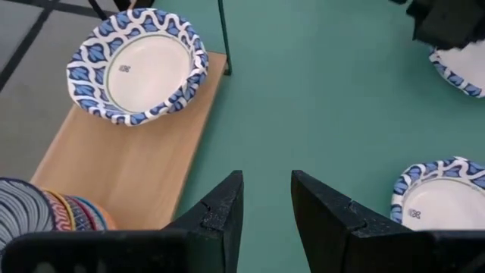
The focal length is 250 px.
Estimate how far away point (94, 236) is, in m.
0.035
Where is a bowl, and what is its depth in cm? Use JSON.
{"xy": [139, 64], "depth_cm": 36.9}
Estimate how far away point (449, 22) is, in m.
0.276
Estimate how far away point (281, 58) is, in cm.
44.7
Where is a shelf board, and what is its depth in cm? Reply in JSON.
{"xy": [118, 165], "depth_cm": 34.3}
